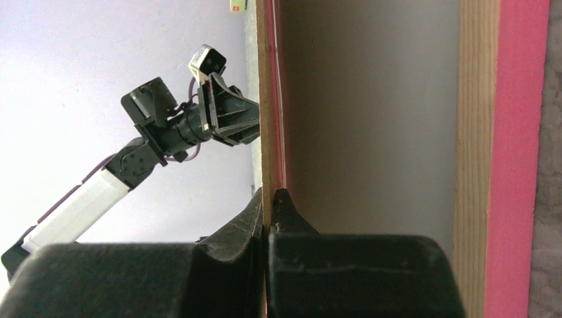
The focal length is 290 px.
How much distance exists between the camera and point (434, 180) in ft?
0.463

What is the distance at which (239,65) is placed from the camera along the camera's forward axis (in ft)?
2.528

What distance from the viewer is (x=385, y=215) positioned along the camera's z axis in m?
0.183

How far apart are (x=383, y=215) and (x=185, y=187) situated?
0.717 meters

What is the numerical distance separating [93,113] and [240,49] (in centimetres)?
40.5

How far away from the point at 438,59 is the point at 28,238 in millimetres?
561

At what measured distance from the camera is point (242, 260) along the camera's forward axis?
5.1 cm

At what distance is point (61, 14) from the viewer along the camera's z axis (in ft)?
2.131

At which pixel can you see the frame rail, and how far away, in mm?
(523, 132), 93 mm

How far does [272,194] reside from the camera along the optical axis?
118 mm

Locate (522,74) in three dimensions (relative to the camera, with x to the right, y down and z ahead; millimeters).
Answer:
(75, -26, 90)

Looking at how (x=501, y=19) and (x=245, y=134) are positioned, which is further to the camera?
(x=245, y=134)

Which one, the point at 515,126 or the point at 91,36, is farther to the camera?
the point at 91,36

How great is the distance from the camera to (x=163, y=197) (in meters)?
0.801

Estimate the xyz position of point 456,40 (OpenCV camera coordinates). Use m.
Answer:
(0.072, -0.050, 0.120)

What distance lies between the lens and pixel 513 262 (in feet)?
0.324

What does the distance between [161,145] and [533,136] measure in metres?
0.448

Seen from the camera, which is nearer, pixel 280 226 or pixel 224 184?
pixel 280 226
